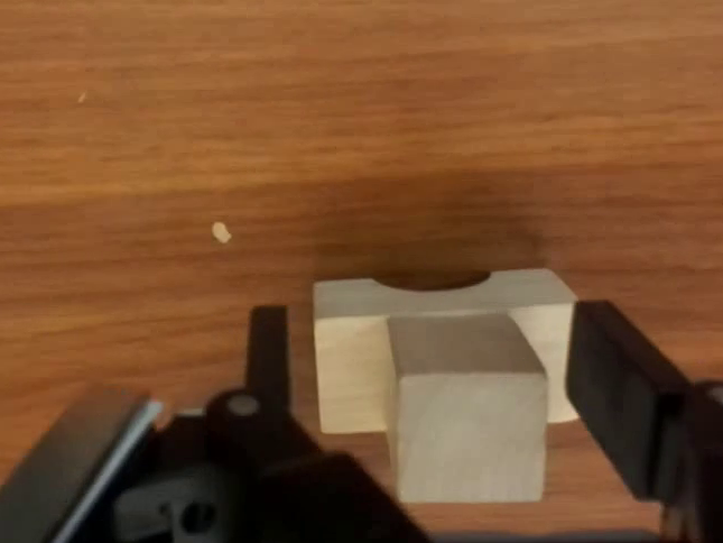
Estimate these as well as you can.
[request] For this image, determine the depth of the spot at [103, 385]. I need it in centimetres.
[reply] Estimated at 22.0 centimetres.
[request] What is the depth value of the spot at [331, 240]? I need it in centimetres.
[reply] Roughly 21.1 centimetres from the viewpoint.
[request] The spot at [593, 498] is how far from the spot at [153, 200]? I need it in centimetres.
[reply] They're about 14.6 centimetres apart.
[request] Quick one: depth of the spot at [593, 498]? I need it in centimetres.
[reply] Close to 23.5 centimetres.
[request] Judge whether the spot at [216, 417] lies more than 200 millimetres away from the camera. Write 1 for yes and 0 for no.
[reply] 0
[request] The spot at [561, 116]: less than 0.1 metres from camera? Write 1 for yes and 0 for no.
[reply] 0
